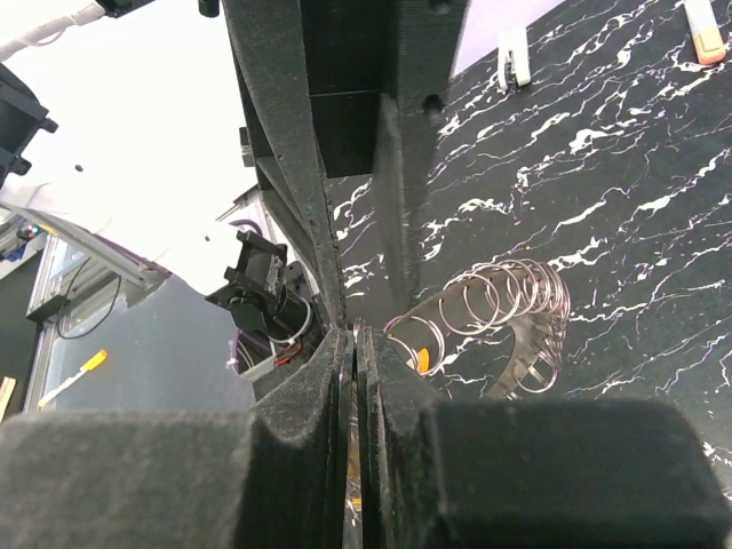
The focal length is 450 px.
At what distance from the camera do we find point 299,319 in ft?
1.768

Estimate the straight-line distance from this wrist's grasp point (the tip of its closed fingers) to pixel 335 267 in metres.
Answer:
0.027

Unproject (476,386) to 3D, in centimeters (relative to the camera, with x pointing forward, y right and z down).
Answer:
(43.0, 10.5, 10.3)

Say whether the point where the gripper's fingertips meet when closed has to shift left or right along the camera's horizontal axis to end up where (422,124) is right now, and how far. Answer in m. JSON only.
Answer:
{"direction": "right", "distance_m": 0.027}

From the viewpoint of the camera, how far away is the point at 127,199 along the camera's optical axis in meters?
0.403

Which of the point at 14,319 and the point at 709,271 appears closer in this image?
the point at 709,271

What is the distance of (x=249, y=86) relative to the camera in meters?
0.139

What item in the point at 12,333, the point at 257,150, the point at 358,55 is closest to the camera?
the point at 358,55

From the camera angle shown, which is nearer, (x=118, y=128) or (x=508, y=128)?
(x=508, y=128)

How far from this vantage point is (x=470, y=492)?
0.035 meters

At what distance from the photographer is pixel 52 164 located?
1.198 feet

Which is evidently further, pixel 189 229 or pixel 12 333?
pixel 12 333

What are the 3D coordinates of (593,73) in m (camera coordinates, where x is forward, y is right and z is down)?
(0.570, 0.289, -0.262)

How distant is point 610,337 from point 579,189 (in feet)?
0.585

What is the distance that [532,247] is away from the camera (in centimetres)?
48.0

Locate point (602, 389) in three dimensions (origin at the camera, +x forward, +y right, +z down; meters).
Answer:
(0.378, 0.199, 0.094)

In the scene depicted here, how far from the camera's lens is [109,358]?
742 millimetres

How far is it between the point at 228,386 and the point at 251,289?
0.188 m

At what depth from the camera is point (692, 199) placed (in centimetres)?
42.7

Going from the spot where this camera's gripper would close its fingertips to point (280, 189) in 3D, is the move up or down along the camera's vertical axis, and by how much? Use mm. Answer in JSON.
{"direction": "up", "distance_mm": 55}

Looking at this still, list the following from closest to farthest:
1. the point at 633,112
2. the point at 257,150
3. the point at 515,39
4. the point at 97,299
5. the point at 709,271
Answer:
the point at 257,150 → the point at 709,271 → the point at 633,112 → the point at 515,39 → the point at 97,299

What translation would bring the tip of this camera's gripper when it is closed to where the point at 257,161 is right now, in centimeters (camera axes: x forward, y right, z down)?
(4.4, -3.9, -6.7)

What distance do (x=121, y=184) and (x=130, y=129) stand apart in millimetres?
304

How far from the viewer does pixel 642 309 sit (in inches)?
15.63

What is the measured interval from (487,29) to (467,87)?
102 mm

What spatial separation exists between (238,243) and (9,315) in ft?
2.740

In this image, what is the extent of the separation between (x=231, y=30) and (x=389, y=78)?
0.179ft
